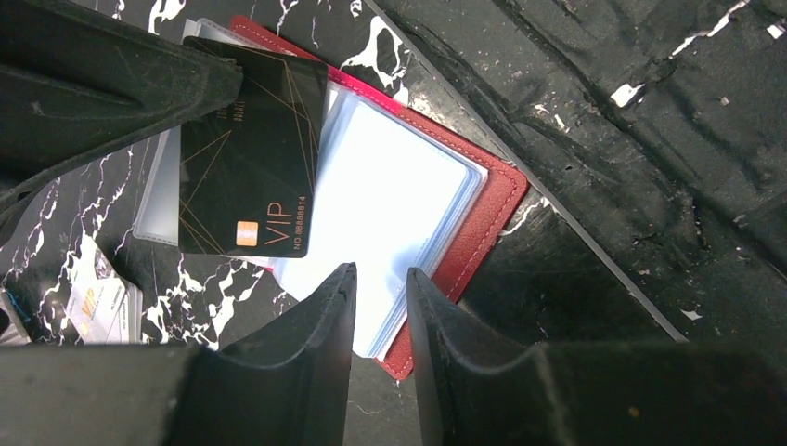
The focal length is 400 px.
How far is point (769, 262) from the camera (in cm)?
12.3
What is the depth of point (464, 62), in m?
0.162
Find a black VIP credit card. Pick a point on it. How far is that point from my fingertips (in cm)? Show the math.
Where the fingertips would meet: pixel (379, 274), depth ≈ 14.9 cm
Black VIP credit card: pixel (251, 140), depth ≈ 16.1 cm
Forward = object depth - fingertip depth = 16.1 - 14.9 = 1.2 cm
Right of the fingertips ≈ -5.2 cm
Down from the fingertips ≈ -5.2 cm
Straight-line distance = sqrt(forward^2 + right^2 + down^2) = sqrt(1.2^2 + (-5.2)^2 + (-5.2)^2) = 7.5 cm
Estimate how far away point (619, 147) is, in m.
0.137
